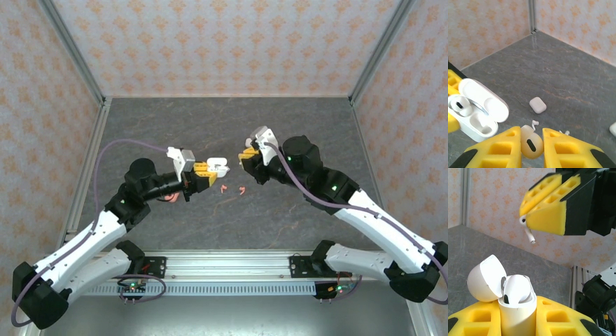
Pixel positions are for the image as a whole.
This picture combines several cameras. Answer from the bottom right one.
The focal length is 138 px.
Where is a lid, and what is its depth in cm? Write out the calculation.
Pixel: (485, 278)
Edge pixels: (476, 265), (500, 297)
Apparent size = sqrt((500 - 476)^2 + (297 - 265)^2) = 40 px
Real size ≈ 2.0 cm
Depth = focal length * real size / apparent size = 138 * 2.0 / 40 = 6.9 cm
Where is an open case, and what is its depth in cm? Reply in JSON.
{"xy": [516, 308], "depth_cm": 6.5}
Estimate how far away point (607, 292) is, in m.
0.377
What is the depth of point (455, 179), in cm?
72.7
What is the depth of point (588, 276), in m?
0.688
